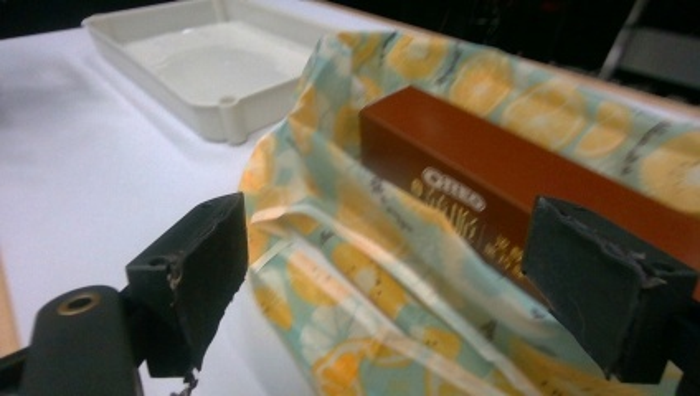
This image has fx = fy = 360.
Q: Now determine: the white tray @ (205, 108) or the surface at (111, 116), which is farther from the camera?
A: The more distant is the surface at (111, 116).
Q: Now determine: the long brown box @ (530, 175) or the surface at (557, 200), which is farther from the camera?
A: The more distant is the long brown box @ (530, 175).
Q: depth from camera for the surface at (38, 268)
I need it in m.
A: 0.204 meters.
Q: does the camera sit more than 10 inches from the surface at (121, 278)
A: No.
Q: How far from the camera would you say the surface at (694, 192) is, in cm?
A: It's 15.8 centimeters away.
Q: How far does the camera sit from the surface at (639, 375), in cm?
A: About 6.4 centimeters from the camera.
